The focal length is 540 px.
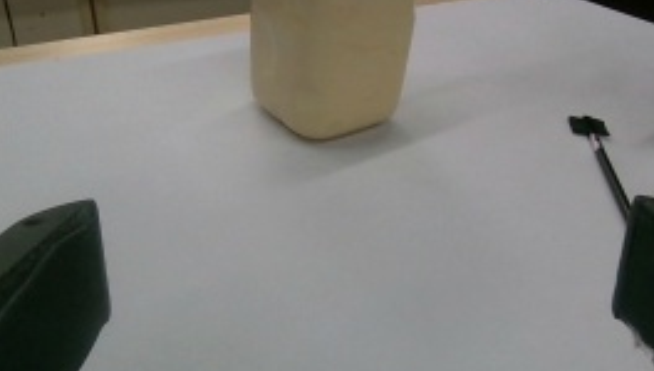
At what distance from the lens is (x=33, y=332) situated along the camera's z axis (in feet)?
0.215

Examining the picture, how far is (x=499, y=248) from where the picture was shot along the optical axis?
0.275 m

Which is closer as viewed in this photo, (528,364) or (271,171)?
(528,364)

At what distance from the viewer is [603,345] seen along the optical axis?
0.752ft

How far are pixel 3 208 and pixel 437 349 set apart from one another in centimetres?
22.1

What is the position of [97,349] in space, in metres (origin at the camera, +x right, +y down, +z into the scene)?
(-0.089, 0.064, 0.204)

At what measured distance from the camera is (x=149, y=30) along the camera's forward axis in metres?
0.533

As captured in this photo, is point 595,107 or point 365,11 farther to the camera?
point 595,107

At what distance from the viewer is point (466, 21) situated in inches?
22.37

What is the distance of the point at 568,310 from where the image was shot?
24.3cm

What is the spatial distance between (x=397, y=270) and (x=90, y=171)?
178mm

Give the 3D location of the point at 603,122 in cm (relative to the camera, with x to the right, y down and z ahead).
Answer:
(19.9, -4.6, 39.4)

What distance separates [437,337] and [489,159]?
0.509ft

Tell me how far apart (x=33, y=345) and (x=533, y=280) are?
0.235m

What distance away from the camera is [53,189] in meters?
0.282

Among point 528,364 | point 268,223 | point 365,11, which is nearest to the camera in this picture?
point 528,364

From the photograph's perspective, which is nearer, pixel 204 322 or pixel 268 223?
pixel 204 322

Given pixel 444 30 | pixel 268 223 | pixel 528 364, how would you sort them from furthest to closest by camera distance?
pixel 444 30 → pixel 268 223 → pixel 528 364

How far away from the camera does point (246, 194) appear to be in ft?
0.964

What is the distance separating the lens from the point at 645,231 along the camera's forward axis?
8.3 cm

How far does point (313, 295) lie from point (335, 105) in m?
0.130

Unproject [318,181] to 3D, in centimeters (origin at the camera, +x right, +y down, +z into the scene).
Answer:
(-0.5, -0.2, 30.8)

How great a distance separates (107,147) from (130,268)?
109 mm
